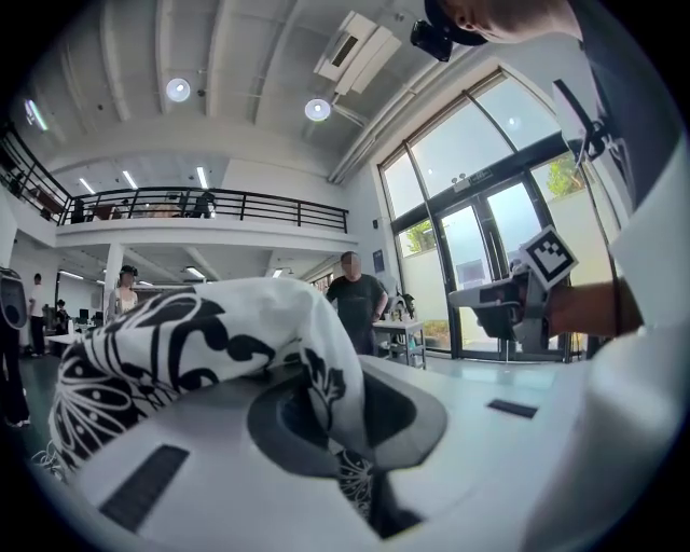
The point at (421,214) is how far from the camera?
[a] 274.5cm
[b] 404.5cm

[a]

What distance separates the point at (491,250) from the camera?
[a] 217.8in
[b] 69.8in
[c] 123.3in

[b]

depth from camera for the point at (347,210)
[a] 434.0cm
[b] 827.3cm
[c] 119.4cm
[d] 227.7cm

[a]

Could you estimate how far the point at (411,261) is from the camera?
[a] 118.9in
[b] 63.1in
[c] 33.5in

[a]

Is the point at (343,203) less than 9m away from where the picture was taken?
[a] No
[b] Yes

[b]

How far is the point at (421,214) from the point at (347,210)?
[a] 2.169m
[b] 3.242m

[a]

